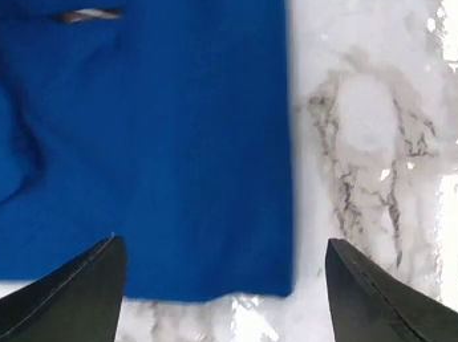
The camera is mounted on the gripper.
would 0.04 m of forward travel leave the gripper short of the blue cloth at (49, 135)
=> yes
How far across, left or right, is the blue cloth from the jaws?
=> 0.088 m to the left
